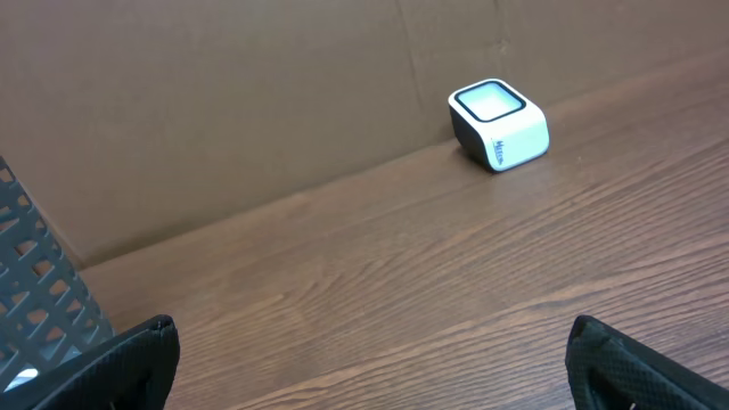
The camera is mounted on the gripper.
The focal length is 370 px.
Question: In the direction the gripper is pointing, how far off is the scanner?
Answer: 0.402 metres.

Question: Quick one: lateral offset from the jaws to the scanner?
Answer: Right by 0.169 metres.

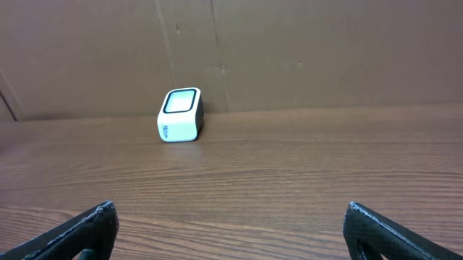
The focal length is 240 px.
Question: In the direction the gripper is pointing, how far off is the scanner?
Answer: 0.418 metres.

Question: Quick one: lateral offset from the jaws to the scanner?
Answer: Left by 0.114 metres.

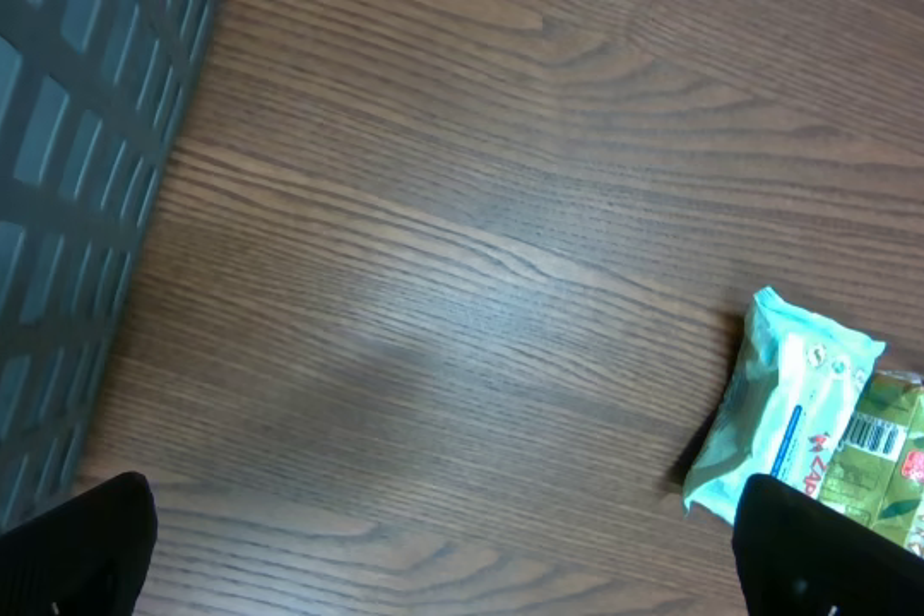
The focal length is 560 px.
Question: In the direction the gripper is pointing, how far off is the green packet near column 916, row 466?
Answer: 0.153 metres.

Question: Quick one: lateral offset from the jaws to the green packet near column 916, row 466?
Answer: Right by 0.252 metres.

